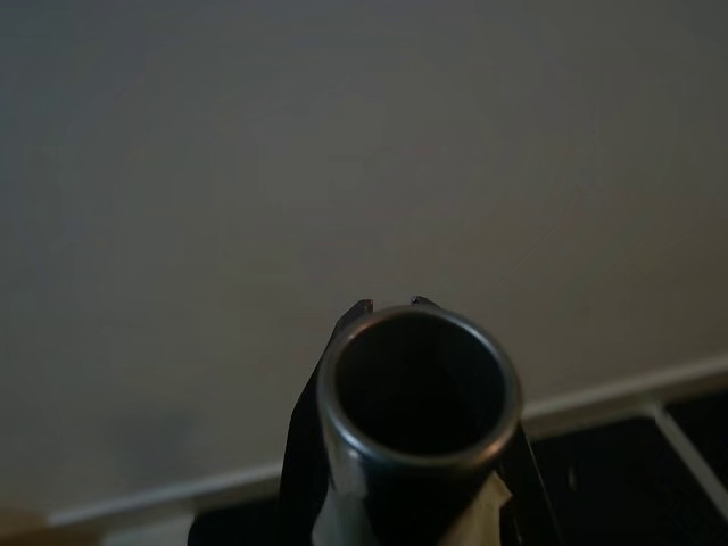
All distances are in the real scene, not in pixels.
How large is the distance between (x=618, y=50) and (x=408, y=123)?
180 millimetres

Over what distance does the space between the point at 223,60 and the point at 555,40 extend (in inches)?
9.81

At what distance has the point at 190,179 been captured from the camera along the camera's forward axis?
14.19 inches

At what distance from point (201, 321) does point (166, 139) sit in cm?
19.4

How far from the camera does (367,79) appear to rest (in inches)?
13.32

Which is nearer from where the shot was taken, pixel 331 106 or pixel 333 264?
pixel 331 106

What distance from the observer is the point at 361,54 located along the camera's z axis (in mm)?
326

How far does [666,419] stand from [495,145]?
26.02 inches

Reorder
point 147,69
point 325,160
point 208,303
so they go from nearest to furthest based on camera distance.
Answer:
1. point 147,69
2. point 325,160
3. point 208,303

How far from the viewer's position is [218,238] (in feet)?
1.318

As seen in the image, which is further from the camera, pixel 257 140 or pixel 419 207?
pixel 419 207

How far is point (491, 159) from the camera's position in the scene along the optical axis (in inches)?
16.09

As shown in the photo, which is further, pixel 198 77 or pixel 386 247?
pixel 386 247

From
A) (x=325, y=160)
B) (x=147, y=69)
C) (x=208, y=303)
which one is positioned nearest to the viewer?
(x=147, y=69)

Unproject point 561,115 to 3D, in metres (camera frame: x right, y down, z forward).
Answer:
(0.172, -0.138, 0.394)

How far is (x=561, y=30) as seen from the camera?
345 mm

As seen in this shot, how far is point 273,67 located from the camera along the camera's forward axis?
319 millimetres

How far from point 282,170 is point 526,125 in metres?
0.212

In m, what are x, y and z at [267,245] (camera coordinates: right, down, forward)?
(-0.086, -0.027, 0.417)

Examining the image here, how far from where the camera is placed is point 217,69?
31.2 centimetres

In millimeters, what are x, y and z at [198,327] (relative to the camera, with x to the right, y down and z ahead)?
(-167, 53, 464)

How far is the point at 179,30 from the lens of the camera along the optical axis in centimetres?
29.2

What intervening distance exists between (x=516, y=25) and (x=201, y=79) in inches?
9.12
